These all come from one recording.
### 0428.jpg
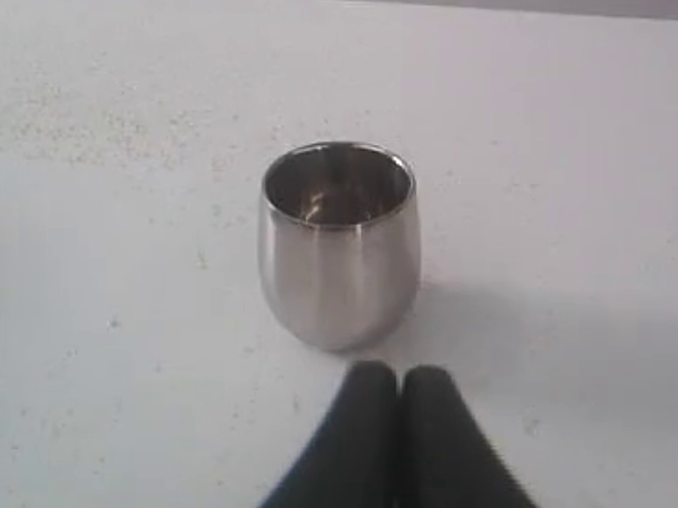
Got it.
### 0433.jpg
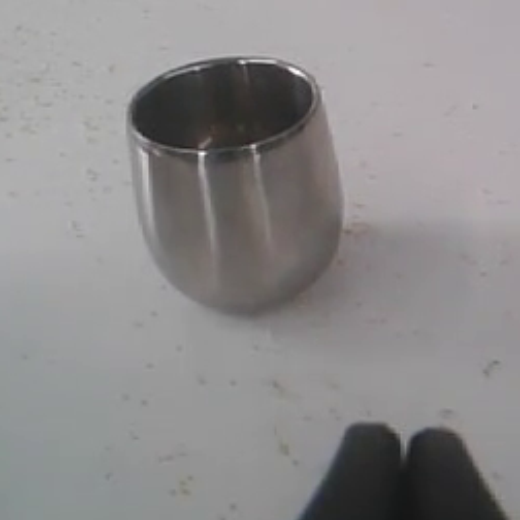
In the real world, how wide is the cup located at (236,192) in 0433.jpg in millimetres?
Somewhere near 74 millimetres.
